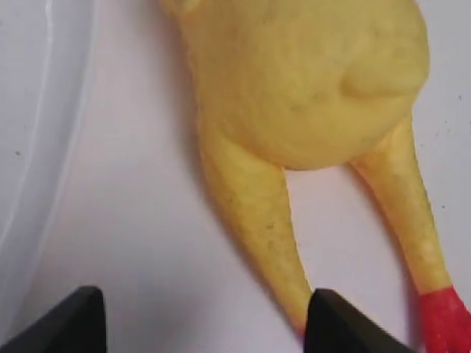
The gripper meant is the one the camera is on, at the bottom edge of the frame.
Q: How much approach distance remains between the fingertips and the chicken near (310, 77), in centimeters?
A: 3.7
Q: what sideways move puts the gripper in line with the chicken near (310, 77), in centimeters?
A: right by 2.8
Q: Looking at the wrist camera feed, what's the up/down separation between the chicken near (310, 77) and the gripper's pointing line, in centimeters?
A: up by 6.0
